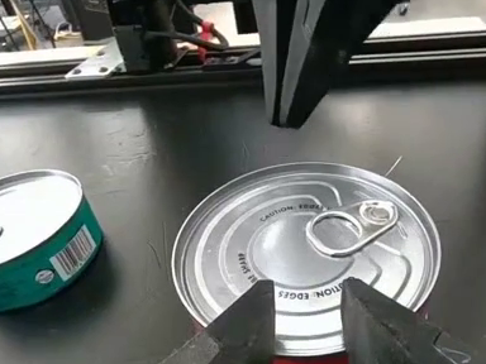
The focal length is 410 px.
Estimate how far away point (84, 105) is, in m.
0.401
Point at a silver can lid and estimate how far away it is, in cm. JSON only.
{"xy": [306, 225], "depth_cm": 13.7}
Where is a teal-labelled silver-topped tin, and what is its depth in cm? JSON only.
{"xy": [8, 244], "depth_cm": 20.2}
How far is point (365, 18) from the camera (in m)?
0.177
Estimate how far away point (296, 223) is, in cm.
13.9
